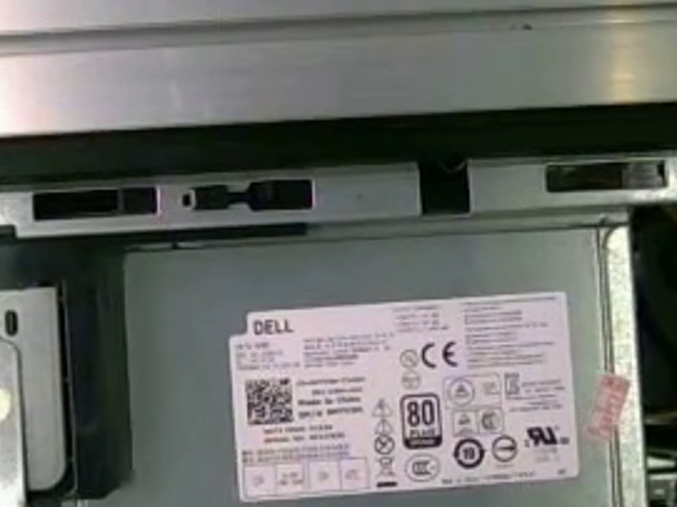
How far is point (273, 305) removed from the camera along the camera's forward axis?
0.730ft

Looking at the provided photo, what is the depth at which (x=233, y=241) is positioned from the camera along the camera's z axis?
0.22 m

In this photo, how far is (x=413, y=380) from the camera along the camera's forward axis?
224mm

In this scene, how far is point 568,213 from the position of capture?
226 millimetres

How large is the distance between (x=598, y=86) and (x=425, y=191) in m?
0.20

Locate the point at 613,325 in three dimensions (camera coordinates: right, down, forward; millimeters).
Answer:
(62, 17, 228)

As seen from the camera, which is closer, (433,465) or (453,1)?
(433,465)

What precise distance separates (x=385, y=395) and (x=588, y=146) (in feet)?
0.23

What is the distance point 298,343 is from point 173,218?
0.04 metres

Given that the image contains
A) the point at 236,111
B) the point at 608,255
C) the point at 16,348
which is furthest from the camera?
the point at 236,111

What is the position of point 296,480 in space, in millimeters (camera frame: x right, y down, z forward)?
(-10, 51, 221)

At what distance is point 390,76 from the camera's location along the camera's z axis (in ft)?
1.28

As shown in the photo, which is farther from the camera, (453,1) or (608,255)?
(453,1)

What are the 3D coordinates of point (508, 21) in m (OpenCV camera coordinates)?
(0.067, -0.092, 0.396)

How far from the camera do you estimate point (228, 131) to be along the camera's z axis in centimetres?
21.6

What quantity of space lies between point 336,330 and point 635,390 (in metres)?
0.07

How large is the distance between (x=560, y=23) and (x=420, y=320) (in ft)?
0.70

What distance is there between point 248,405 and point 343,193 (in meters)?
0.05

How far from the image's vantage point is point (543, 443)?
0.23m

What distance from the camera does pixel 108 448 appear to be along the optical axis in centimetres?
21.3

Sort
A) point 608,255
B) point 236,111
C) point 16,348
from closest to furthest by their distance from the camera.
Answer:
point 16,348, point 608,255, point 236,111

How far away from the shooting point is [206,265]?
222 millimetres
